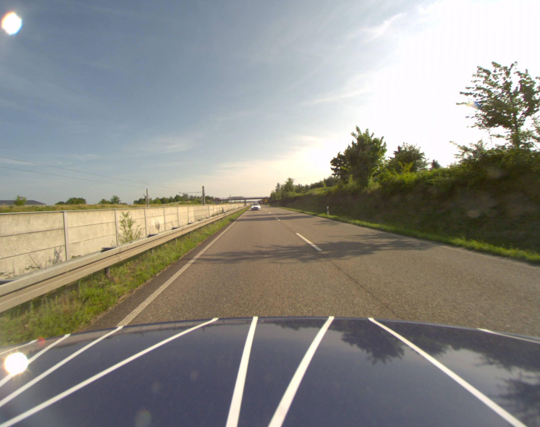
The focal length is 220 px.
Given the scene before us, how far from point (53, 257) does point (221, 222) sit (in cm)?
1051

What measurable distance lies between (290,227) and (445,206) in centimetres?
844

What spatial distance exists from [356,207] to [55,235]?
23256mm

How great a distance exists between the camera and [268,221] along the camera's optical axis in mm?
19003

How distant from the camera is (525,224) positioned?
8560 mm

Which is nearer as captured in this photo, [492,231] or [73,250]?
[492,231]

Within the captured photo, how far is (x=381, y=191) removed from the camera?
20.5m

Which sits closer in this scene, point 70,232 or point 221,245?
point 221,245

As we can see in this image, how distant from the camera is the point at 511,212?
31.2 ft

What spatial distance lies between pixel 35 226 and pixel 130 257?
36.9 feet

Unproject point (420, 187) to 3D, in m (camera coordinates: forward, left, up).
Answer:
(16.33, -10.38, 1.82)

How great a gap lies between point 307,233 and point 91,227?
14985 millimetres

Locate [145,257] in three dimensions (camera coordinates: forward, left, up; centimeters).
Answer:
(601, 345, -121)

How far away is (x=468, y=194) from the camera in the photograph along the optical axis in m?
11.9

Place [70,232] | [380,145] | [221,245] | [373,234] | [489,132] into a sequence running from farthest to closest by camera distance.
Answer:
[380,145]
[70,232]
[489,132]
[373,234]
[221,245]

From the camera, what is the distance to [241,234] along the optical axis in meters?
12.1

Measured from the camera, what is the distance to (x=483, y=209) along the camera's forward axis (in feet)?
35.1

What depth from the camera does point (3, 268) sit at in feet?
31.7

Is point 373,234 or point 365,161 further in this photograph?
point 365,161

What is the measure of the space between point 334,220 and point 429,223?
6414mm

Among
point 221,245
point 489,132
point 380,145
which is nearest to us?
point 221,245

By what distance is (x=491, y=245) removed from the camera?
8.60m

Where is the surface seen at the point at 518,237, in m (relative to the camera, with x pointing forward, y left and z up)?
(8.33, -8.46, -0.79)
